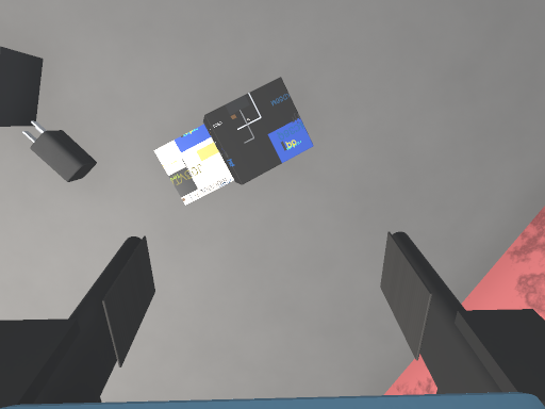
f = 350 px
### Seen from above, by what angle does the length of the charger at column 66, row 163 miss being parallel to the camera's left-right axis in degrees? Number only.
46

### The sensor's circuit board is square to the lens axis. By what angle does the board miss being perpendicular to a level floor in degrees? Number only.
77

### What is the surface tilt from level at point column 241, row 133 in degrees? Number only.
14

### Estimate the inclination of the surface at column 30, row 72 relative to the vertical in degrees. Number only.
0

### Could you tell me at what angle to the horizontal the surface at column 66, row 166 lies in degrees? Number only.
0

